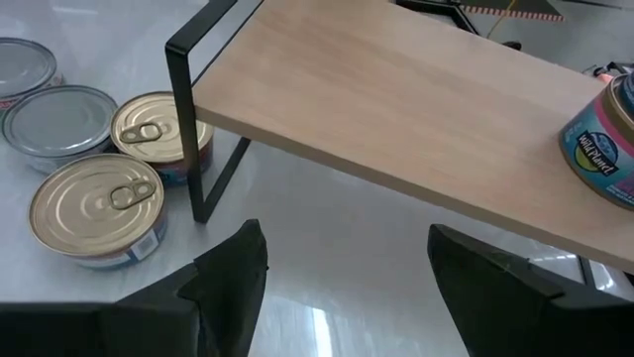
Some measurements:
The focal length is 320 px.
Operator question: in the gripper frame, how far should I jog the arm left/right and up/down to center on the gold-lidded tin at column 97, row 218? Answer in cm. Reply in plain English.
To line the gripper up with the gold-lidded tin at column 97, row 218 in its own frame, it should move 17.5 cm left and 5.2 cm down.
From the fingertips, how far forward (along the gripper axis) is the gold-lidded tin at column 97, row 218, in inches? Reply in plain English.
Counting only the direction the gripper points, the gold-lidded tin at column 97, row 218 is ahead of the jaw tips by 4.4 in.
